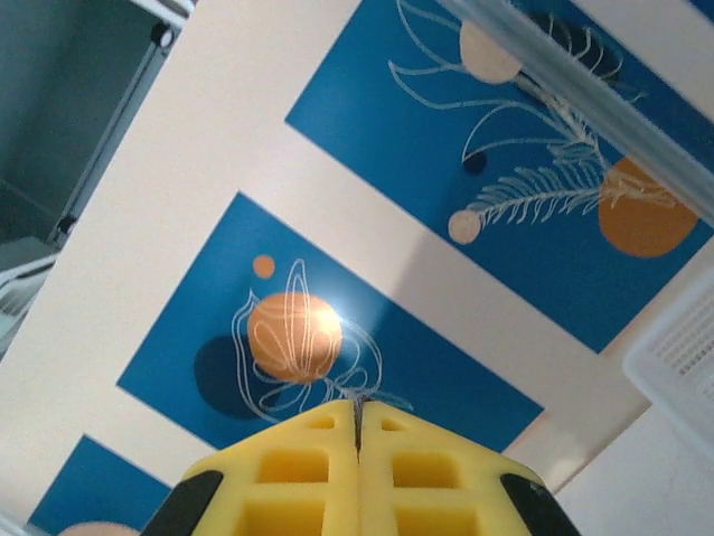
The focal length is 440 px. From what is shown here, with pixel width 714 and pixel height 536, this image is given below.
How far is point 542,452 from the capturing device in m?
0.76

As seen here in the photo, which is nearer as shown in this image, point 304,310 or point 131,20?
point 304,310

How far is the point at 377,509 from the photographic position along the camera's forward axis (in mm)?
56

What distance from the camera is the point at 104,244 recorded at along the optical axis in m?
0.69

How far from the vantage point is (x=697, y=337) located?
654mm

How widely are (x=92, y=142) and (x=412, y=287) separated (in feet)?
10.55

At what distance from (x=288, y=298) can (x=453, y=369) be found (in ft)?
0.97

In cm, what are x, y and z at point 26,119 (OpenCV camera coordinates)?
(-225.9, -101.7, 296.2)

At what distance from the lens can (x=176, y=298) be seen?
2.332 ft

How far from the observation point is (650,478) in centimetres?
64.2

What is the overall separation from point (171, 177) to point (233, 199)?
0.323ft

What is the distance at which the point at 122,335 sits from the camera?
0.73 metres

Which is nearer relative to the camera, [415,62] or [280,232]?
[415,62]

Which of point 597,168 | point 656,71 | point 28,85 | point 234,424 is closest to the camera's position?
point 656,71

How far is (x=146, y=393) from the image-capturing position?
0.76 m

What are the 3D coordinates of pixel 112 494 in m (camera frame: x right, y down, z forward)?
(-0.460, 0.426, 0.816)

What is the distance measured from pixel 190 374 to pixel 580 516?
68.0 cm

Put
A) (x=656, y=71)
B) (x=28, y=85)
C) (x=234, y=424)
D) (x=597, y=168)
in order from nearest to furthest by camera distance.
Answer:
1. (x=656, y=71)
2. (x=597, y=168)
3. (x=234, y=424)
4. (x=28, y=85)

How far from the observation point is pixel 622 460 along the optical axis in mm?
698

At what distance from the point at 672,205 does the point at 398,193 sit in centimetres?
40.2

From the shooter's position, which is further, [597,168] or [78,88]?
[78,88]

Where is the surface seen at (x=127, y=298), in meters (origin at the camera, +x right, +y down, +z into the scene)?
(-0.377, 0.049, 0.714)

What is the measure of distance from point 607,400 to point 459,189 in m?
0.43
